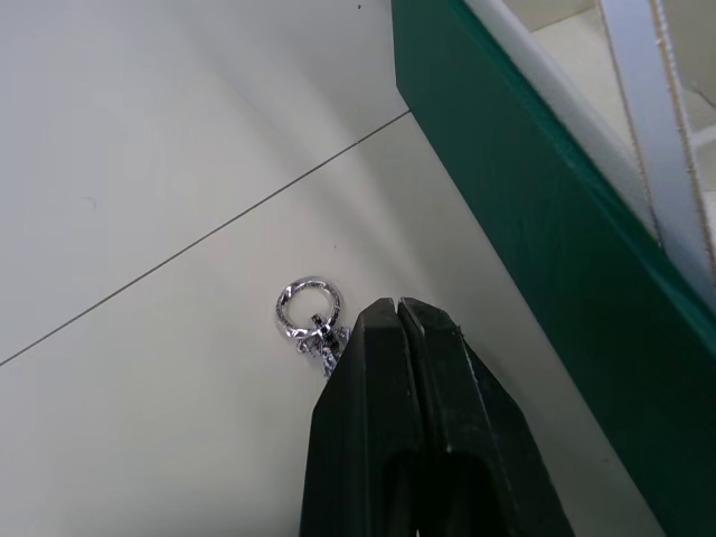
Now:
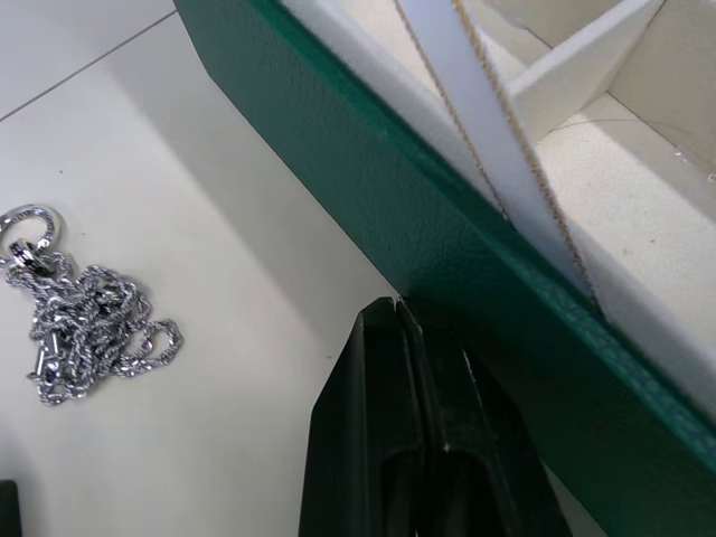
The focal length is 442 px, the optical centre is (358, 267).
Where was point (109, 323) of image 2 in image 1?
hidden
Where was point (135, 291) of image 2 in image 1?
hidden
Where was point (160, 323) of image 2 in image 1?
hidden
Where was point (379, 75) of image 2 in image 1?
moved
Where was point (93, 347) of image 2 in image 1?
hidden
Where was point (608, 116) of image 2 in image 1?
out of view
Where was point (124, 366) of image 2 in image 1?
hidden
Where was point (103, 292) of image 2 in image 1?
hidden
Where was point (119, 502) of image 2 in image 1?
out of view
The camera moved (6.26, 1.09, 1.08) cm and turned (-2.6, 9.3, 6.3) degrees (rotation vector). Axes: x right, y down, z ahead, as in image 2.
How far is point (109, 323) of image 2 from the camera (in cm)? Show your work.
In image 1: hidden, so can't triangulate
Depth: about 11.4 cm
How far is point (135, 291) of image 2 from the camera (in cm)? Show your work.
In image 1: hidden, so can't triangulate
Depth: about 11.9 cm
